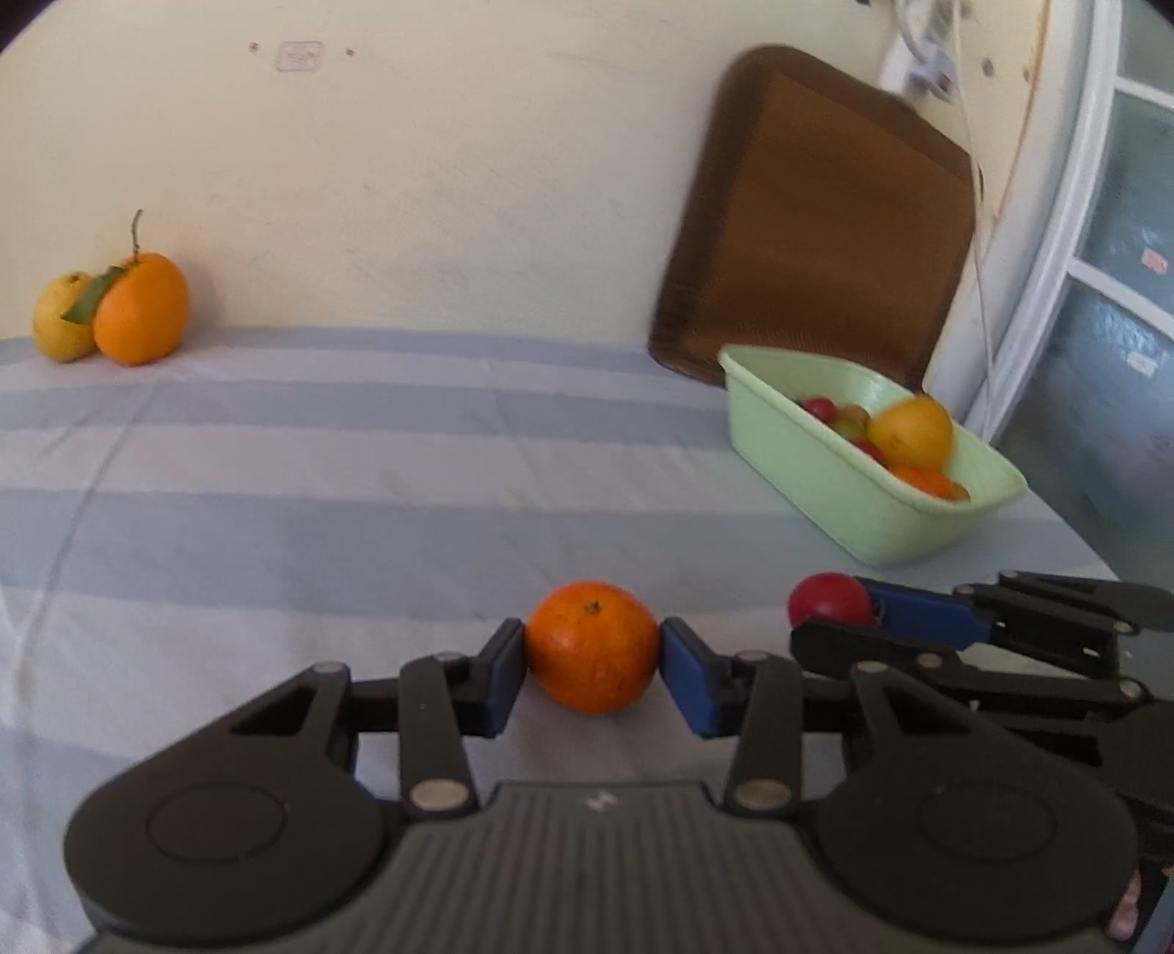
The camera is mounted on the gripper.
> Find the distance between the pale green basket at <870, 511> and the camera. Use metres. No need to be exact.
About 0.23 m from the camera.
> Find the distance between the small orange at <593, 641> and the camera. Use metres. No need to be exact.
About 0.14 m from the camera.
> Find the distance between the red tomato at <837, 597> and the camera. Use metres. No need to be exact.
About 0.16 m from the camera.
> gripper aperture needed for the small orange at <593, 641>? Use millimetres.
Close to 38 mm.
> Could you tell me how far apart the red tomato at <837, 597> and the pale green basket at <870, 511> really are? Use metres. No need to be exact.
Somewhere around 0.09 m.
